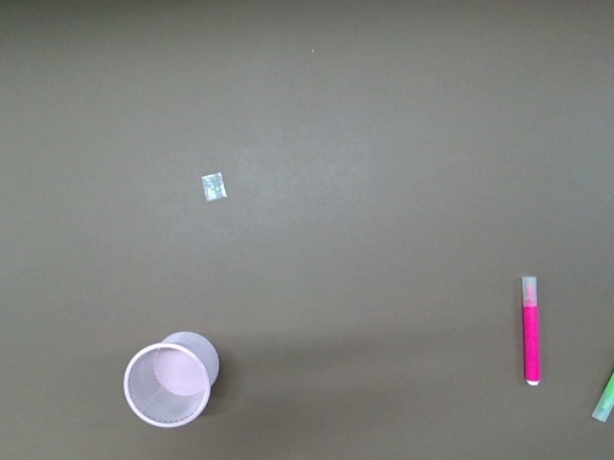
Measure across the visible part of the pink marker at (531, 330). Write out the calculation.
True span ≈ 13.0 cm
Edges: (529, 276), (533, 384)
Apparent span = √((533 - 529)² + (384 - 276)²) = 108 px
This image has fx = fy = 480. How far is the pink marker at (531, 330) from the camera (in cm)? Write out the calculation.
Distance = focal length × true span / apparent span = 480 × 13.0 / 108 = 57.8 cm
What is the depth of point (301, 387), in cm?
58.6
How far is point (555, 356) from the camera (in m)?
0.570
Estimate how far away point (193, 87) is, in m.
0.553
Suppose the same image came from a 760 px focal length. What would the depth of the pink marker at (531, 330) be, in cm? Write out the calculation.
Distance = focal length × true span / apparent span = 760 × 13.0 / 108 = 91.5 cm
